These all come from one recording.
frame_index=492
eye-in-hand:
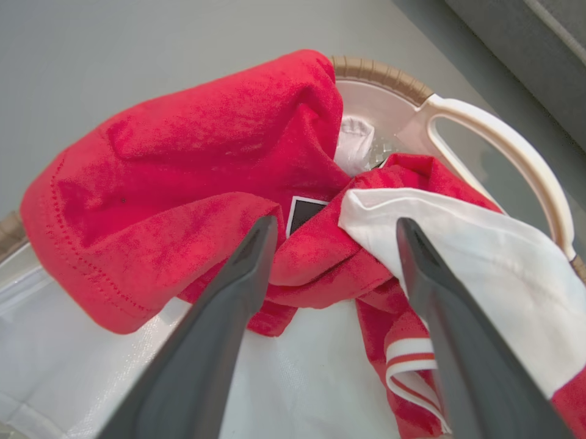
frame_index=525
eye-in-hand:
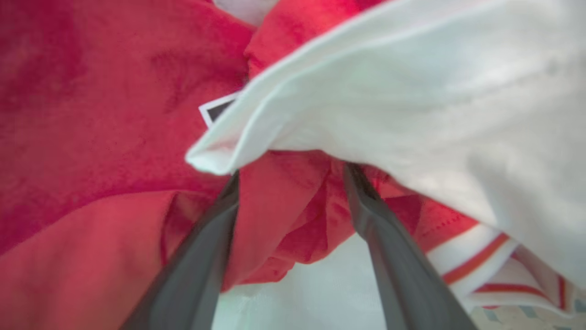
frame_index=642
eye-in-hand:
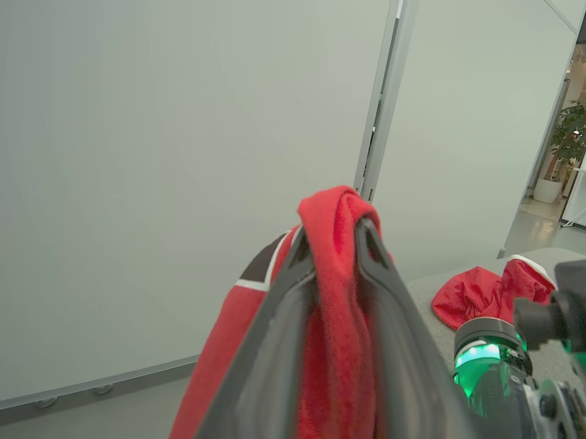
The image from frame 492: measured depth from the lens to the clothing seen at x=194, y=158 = 5.7 inches
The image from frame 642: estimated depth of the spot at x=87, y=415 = 25.2 inches
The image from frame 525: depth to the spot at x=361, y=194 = 3.3 inches
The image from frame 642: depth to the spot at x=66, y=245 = 21.0 inches
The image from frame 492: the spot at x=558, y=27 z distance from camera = 8.8 inches
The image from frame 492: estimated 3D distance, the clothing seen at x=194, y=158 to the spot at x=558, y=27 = 12.9 inches
